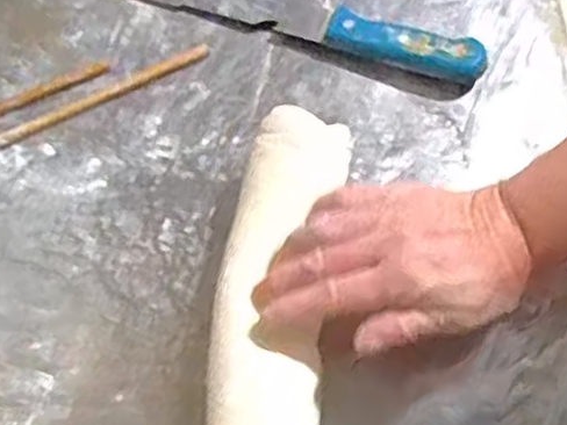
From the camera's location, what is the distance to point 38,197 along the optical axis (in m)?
0.545

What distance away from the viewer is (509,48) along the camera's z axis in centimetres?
54.2

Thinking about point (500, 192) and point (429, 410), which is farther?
point (429, 410)

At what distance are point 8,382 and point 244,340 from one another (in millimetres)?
172

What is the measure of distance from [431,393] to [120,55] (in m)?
0.327

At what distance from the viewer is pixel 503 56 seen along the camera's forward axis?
1.777 ft

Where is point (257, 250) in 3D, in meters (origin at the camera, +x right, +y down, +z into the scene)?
(-0.014, 0.022, 0.453)

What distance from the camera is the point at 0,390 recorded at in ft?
1.656

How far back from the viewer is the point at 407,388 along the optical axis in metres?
0.477

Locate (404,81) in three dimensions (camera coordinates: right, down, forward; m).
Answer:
(0.085, -0.091, 0.541)

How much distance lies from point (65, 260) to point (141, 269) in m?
0.051

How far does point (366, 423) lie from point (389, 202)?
0.149 metres

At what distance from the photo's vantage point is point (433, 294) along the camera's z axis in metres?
0.390

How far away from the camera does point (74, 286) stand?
52.2 centimetres

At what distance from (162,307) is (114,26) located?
8.52 inches

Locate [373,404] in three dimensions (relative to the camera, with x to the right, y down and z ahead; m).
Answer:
(0.057, 0.121, 0.474)

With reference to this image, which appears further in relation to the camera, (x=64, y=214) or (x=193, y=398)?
(x=64, y=214)

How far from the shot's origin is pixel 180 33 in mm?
583

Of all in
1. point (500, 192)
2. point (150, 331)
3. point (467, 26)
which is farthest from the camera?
point (467, 26)

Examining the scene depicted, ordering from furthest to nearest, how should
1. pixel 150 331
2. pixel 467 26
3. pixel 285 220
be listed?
pixel 467 26 → pixel 150 331 → pixel 285 220

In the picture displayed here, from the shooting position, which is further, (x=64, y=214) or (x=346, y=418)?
(x=64, y=214)

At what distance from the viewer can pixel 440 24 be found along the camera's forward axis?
0.557 m

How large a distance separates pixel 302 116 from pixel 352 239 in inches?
4.02
